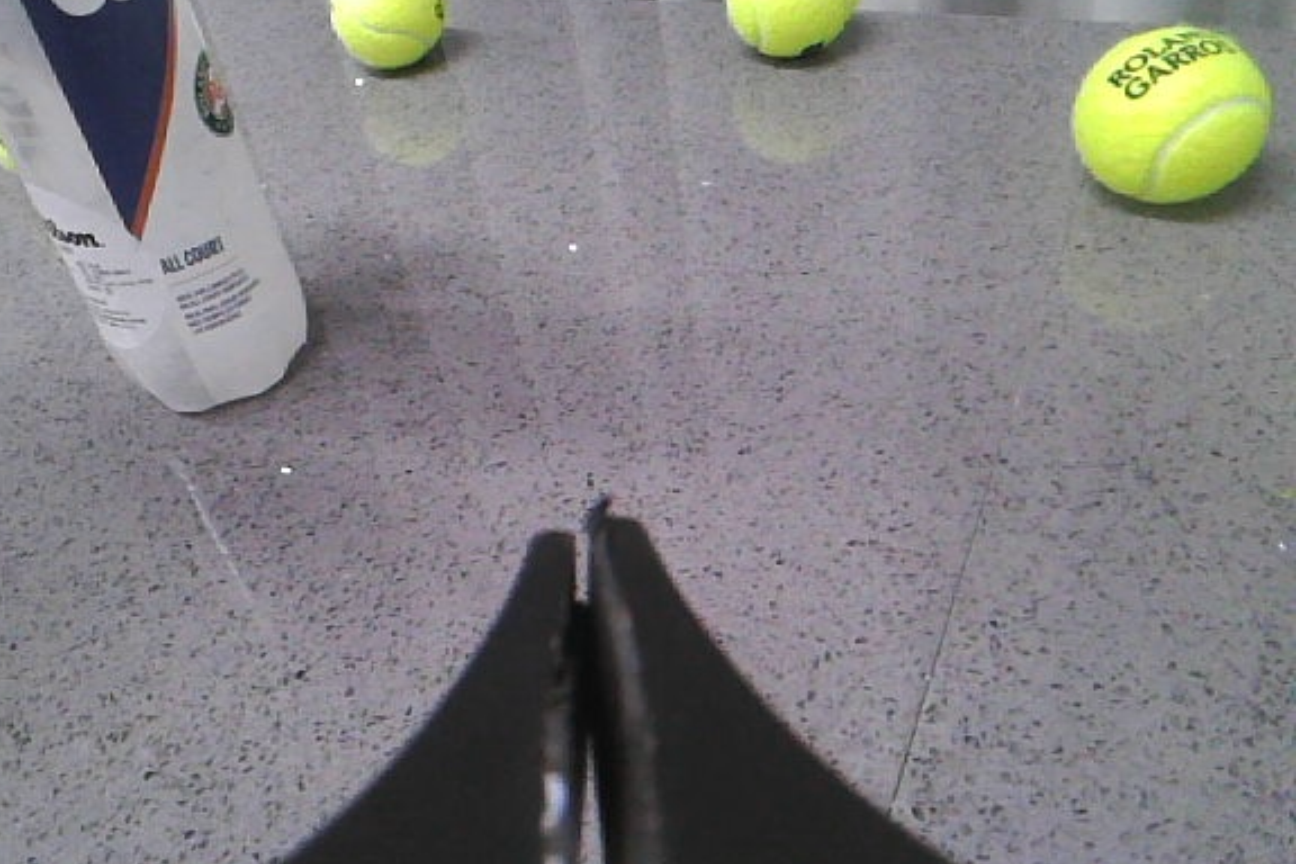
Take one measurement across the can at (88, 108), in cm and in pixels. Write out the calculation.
True span: about 7.1 cm
Edge pixels: (8, 150), (210, 46)
Span in the image = sqrt((210 - 8)^2 + (150 - 46)^2) = 227 px
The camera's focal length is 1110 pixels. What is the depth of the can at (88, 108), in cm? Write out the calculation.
Depth = focal length * true span / span in the image = 1110 * 7.1 / 227 = 34.7 cm
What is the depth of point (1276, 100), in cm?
50.1
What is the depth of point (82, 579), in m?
0.37
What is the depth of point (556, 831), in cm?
6.5
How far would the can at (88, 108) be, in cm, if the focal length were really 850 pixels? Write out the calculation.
Depth = focal length * true span / span in the image = 850 * 7.1 / 227 = 26.6 cm
